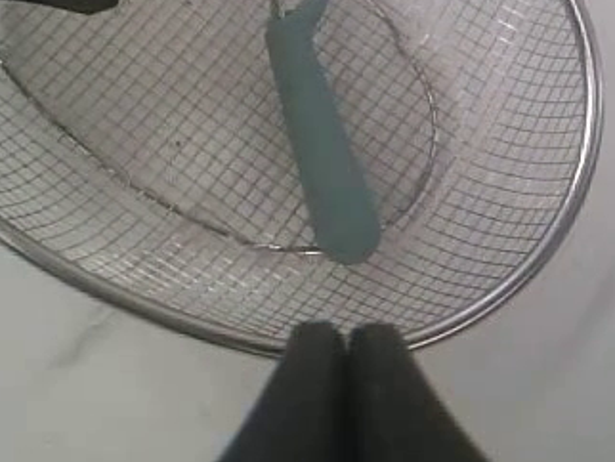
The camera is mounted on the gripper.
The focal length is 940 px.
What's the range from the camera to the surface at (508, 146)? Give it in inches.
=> 13.6 in
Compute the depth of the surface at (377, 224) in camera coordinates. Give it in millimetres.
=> 347 mm
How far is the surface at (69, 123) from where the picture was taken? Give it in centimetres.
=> 36.8 cm
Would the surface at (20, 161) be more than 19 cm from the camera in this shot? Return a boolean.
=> true
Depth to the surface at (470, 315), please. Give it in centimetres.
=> 29.8 cm
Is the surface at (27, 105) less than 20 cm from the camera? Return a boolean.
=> false
